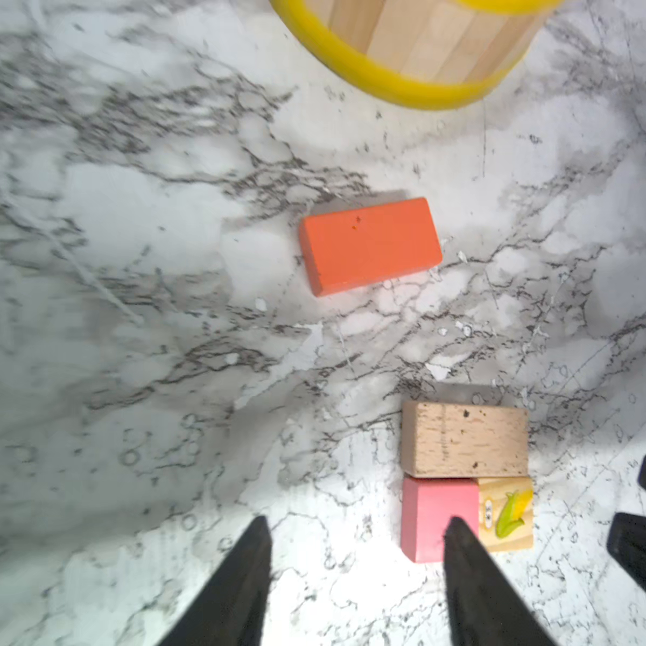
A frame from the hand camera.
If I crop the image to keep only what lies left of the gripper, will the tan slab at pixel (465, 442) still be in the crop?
No
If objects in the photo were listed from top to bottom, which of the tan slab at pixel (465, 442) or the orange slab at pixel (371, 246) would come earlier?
The orange slab
